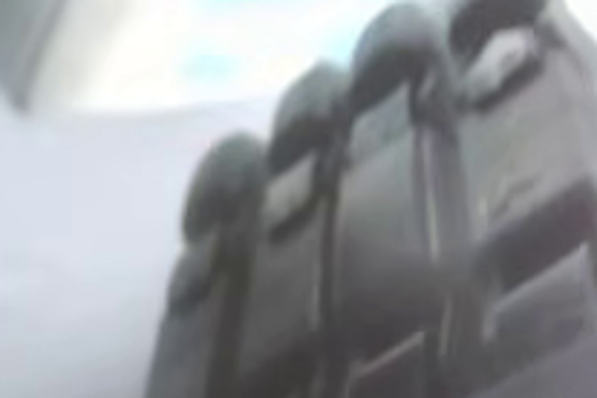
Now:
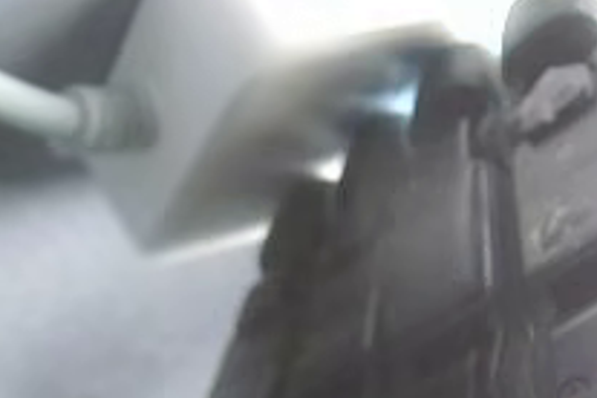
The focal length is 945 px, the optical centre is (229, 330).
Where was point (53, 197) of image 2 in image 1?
out of view
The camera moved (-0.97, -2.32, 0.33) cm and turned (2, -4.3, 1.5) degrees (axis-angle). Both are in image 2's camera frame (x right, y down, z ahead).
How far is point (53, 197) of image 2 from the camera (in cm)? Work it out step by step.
Match in image 1: out of view, so can't triangulate
Depth by eye ~ 22.7 cm
